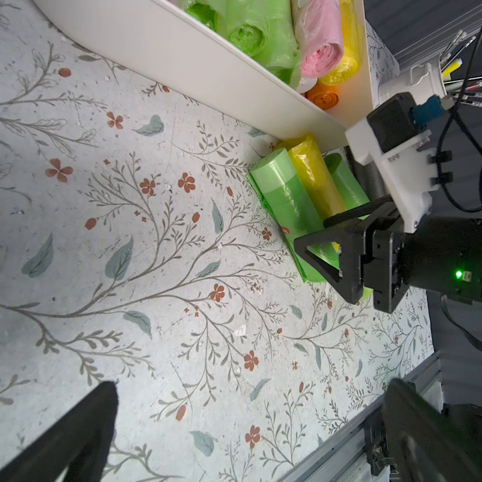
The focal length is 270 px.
Suppose I mirror this picture across its vertical axis. Would the pink roll at <317, 19> then appear on the right or left?
Answer: Left.
If you stood in front of the camera looking at it, would the pink roll at <317, 19> be on your left?
Answer: Yes.
